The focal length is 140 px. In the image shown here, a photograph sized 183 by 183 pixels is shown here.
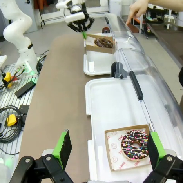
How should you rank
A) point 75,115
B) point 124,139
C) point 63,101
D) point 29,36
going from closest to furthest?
point 124,139, point 75,115, point 63,101, point 29,36

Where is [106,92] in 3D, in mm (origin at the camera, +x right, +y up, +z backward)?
(62, -3, -575)

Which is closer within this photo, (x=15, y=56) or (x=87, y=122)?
(x=87, y=122)

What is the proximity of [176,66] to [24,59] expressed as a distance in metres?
2.204

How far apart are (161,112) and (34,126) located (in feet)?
1.568

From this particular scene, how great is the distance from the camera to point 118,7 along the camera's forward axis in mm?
3467

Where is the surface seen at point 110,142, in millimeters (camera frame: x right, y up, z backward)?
(58, -160, -424)

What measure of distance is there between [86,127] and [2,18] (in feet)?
16.700

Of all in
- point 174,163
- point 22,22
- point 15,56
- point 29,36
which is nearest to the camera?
point 174,163

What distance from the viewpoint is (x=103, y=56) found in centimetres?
76.6

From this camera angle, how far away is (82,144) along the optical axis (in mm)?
436

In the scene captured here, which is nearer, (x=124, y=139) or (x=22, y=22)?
(x=124, y=139)

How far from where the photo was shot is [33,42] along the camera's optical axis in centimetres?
314.9

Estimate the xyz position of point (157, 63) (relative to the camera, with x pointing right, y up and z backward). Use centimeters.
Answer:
(106.8, 46.1, -212.1)

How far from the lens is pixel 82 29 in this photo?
60.5 cm

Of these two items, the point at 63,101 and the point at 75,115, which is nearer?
the point at 75,115

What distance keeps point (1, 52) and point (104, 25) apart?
9.356 feet

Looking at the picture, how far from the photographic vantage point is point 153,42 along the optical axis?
264.5 cm

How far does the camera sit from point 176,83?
1775mm

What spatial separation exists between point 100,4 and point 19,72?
3794mm

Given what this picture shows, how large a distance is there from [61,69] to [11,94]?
422 mm

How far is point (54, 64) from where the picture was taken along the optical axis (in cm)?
77.8

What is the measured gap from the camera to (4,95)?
86.1cm
